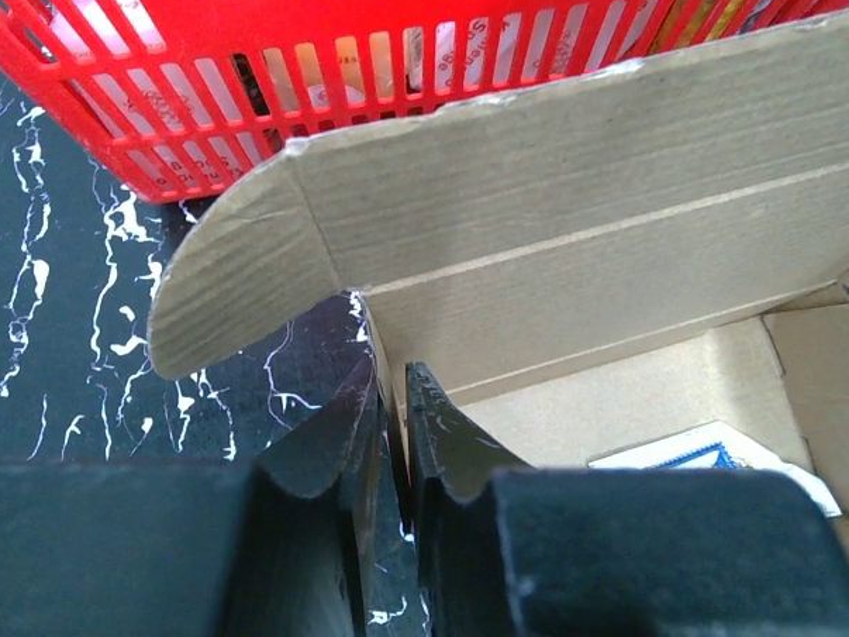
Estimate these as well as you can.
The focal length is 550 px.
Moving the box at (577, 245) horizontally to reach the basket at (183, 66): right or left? left
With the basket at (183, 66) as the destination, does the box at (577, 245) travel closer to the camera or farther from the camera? farther
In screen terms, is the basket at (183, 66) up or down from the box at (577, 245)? up
